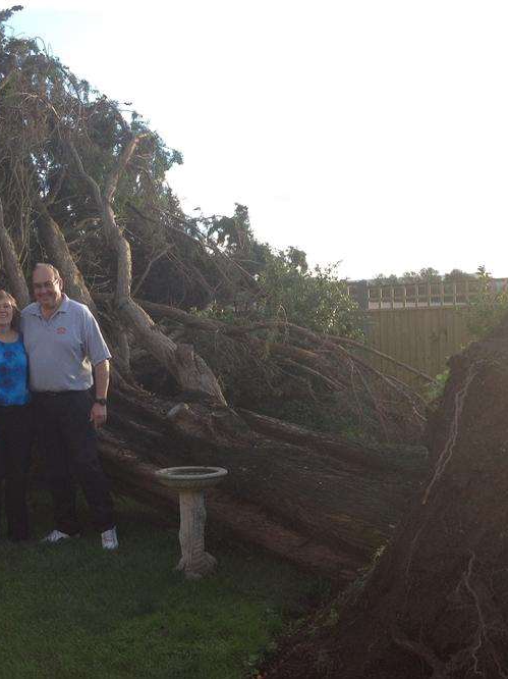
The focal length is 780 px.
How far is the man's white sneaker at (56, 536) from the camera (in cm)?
552.3
